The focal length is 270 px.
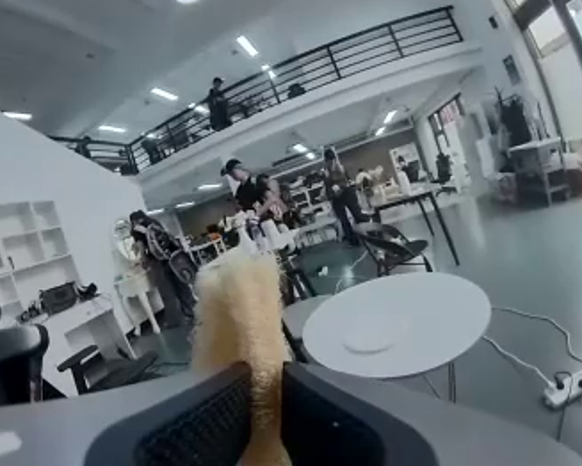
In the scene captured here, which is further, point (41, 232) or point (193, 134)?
point (193, 134)

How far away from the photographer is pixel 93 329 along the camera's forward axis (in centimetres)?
215.7

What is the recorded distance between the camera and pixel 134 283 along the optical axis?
9.197 ft

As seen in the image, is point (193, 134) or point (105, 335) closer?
point (105, 335)

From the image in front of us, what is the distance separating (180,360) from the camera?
1.99m

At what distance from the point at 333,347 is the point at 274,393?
14.40 inches

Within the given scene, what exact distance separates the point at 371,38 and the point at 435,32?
1160mm

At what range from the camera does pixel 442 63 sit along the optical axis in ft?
12.52

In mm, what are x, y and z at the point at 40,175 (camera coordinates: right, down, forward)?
(-2939, -697, 2394)

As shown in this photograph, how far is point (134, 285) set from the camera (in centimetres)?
280.7

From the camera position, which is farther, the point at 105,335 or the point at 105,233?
the point at 105,233

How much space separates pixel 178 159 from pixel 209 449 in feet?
15.05

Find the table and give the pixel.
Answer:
(431,294)

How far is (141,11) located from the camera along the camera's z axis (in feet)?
8.97

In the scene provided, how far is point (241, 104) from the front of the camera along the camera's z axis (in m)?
4.57

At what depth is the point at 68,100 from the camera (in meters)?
3.16

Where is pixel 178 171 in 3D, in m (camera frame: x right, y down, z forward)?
(-1.815, -1.009, 4.107)

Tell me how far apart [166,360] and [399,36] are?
5973 millimetres
